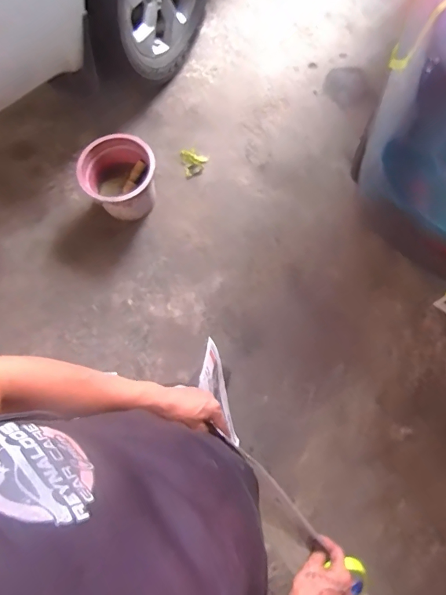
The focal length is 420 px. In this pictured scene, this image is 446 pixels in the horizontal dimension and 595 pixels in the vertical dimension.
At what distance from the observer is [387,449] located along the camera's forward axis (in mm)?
1360

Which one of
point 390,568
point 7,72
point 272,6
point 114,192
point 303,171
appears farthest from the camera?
point 272,6

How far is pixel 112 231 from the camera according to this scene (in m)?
1.558

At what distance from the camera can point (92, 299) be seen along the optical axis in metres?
1.520

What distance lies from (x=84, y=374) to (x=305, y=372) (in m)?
1.053

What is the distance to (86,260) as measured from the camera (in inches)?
61.12

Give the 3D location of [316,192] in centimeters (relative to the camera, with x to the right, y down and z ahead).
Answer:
(36.1, -40.6, 162.1)

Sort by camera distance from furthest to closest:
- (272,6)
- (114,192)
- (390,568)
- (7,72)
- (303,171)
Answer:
1. (272,6)
2. (303,171)
3. (114,192)
4. (390,568)
5. (7,72)

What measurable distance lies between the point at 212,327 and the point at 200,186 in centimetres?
56.4

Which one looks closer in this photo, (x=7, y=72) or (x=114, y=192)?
(x=7, y=72)

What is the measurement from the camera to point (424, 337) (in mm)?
1455

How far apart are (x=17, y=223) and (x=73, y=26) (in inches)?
31.44

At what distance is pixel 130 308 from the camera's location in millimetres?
1498

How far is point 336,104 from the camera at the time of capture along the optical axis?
1733 millimetres

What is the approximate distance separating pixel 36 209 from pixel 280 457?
130.1 cm

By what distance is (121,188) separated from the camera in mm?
1523

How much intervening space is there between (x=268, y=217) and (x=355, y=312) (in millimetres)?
474

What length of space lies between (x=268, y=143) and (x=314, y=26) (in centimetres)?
57.0

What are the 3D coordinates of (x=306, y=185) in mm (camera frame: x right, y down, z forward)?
(324, -435, 1637)

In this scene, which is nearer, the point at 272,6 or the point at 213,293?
the point at 213,293

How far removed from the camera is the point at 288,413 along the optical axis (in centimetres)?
143.3

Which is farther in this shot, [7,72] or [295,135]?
[295,135]

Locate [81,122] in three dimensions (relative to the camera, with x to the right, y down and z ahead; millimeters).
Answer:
(-608, -753, 1809)
